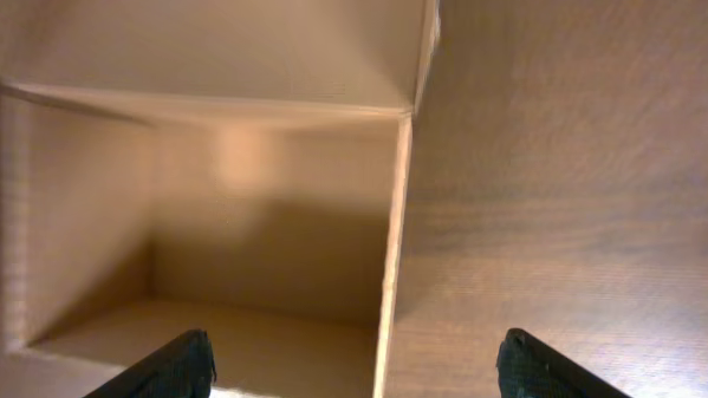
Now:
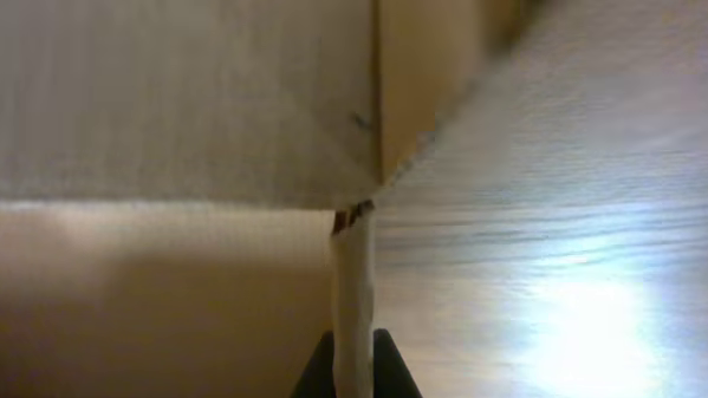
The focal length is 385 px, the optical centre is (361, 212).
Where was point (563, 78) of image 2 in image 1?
[541, 123]
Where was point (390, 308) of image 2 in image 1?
[435, 285]
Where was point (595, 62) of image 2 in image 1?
[560, 113]
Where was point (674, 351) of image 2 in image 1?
[667, 332]
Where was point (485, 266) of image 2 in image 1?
[503, 251]
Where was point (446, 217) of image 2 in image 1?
[473, 214]
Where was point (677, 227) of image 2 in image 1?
[642, 223]
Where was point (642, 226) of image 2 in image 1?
[615, 222]
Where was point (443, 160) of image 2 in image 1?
[469, 174]
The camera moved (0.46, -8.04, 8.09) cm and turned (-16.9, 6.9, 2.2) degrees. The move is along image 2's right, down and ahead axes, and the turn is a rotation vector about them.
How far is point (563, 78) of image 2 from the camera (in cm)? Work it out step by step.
Match in image 1: (541, 123)
Lens distortion: small
With the camera's turn undone = (541, 123) rotated by (16.9, -6.9, -2.2) degrees = (499, -8)
Disparity in y = -8 − 78 = -86 px
Pixels from centre = -8 − 212 = -220 px
Depth = (focal length × move down − pixels from centre × move ahead) ÷ disparity = (385 × (-8.04) − (-220) × 8.09) ÷ (-86) = (-3095.4 − (-1779.8)) ÷ (-86) = -1315.6 ÷ (-86) = 15.3 cm
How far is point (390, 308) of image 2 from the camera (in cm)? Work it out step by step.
Match in image 1: (435, 285)
Lens distortion: small
With the camera's turn undone = (435, 285) rotated by (16.9, -6.9, -2.2) degrees = (387, 168)
Disparity in y = 168 − 308 = -140 px
Pixels from centre = 168 − 212 = -44 px
Depth = (focal length × move down − pixels from centre × move ahead) ÷ disparity = (385 × (-8.04) − (-44) × 8.09) ÷ (-140) = (-3095.4 − (-355.96)) ÷ (-140) = -2739.44 ÷ (-140) = 19.6 cm
